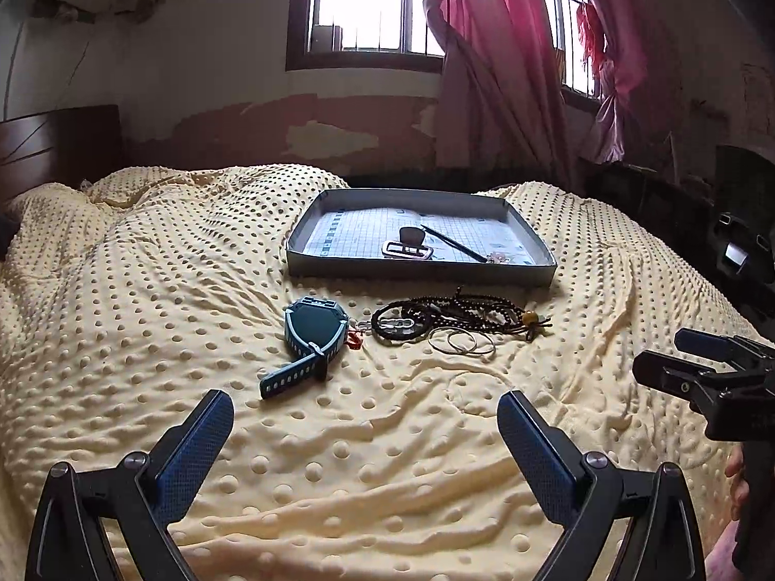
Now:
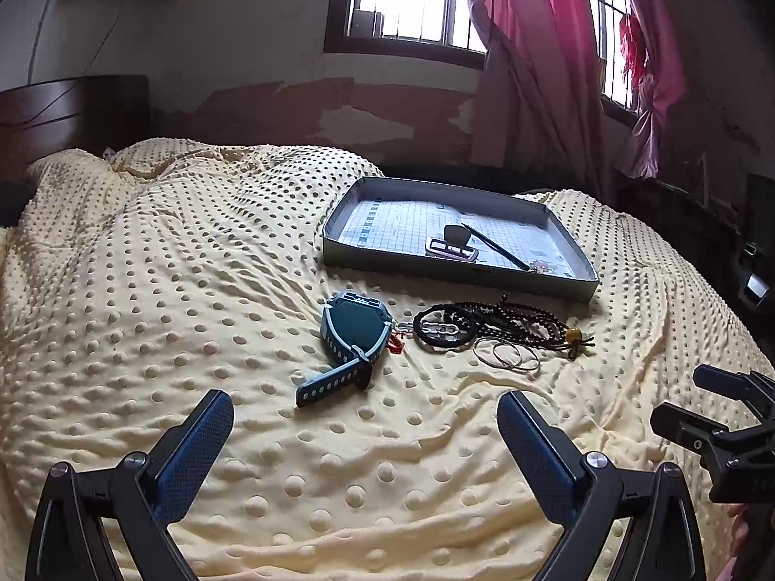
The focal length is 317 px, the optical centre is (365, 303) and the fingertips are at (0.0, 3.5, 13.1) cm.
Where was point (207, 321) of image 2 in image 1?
[183, 332]
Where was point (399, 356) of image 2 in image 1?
[357, 351]
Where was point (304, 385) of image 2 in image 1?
[265, 379]
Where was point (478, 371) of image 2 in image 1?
[431, 358]
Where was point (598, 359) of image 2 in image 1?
[556, 338]
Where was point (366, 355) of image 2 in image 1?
[321, 350]
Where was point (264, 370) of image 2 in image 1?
[233, 370]
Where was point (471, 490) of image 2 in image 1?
[422, 463]
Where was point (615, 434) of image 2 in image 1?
[575, 407]
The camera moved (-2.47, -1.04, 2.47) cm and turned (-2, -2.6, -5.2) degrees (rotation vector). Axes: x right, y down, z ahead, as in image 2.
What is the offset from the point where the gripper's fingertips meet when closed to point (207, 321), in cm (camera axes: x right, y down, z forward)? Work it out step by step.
Match in image 1: (183, 332)
Lens distortion: large, but it mostly cancels out here
Corrected for the turn = (183, 332) rotated by (2, 2.6, 5.2) degrees = (201, 305)
Parallax in y = 305 - 321 = -16 px
Pixels from centre = 305 - 303 = 2 px
Depth = (focal length * move down - pixels from centre * move ahead) / parallax = (317 * (-1.04) - 2 * 2.47) / (-16) = (-329.68 - 4.94) / (-16) = -334.62 / (-16) = 20.9 cm
Right of the camera: about -11.5 cm
Down from the camera: about 1.3 cm
Offset = (right, down, depth) - fingertips = (-11.5, 1.3, 20.9) - (0.0, 3.5, 13.1) = (-11.5, -2.2, 7.8) cm
Is that point where the fingertips would close? no
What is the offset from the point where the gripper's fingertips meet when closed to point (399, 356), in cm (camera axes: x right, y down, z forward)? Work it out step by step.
Match in image 1: (357, 351)
Lens distortion: small
Corrected for the turn = (357, 351) rotated by (2, 2.6, 5.2) degrees = (368, 339)
Parallax in x = 368 - 399 = -31 px
Pixels from centre = 368 - 365 = 3 px
Depth = (focal length * move right - pixels from centre * move ahead) / parallax = (317 * (-2.47) - 3 * 2.47) / (-31) = (-782.99 - 7.41) / (-31) = -790.4 / (-31) = 25.5 cm
Right of the camera = (x - centre x) * depth / focal length = (399 - 365) * 25.5 / 317 = 2.7 cm
Down from the camera = (y - centre y) * depth / focal length = (356 - 303) * 25.5 / 317 = 4.3 cm
Offset = (right, down, depth) - fingertips = (2.7, 4.3, 25.5) - (0.0, 3.5, 13.1) = (2.7, 0.8, 12.4) cm
Is that point where the fingertips would close? no
